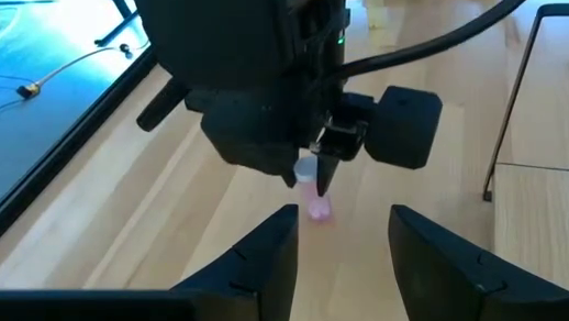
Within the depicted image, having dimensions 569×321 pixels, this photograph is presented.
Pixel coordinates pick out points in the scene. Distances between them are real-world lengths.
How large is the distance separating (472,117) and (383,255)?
19.7 centimetres

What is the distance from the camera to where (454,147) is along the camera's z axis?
0.362 m

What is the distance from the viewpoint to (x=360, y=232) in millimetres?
324

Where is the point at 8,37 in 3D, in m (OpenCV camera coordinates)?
(-2.456, -1.091, 3.348)

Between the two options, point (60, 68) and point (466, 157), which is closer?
point (466, 157)

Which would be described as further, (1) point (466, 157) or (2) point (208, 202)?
(2) point (208, 202)

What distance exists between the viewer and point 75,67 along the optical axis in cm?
272.3

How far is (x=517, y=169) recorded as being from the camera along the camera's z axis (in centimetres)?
27.5

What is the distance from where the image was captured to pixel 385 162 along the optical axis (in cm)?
21.9

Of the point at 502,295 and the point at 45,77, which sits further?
the point at 45,77

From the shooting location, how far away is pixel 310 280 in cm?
30.5

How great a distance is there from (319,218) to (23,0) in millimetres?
4858

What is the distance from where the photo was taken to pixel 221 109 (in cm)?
20.2

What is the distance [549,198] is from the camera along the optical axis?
25.2 centimetres

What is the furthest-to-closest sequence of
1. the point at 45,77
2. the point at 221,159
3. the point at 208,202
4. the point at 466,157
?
1. the point at 45,77
2. the point at 221,159
3. the point at 208,202
4. the point at 466,157

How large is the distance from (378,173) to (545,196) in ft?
0.489

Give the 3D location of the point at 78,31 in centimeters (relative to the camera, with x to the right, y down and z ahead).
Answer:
(-173.3, -108.9, 312.7)

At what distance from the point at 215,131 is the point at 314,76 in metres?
0.062

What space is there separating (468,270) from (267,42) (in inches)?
4.05

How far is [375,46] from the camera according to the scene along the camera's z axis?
0.512 m

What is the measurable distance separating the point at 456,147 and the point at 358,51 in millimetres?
224

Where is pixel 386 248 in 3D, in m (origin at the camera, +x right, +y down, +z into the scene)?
(0.090, 0.078, 0.307)

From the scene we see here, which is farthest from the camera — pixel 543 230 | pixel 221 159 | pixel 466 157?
pixel 221 159
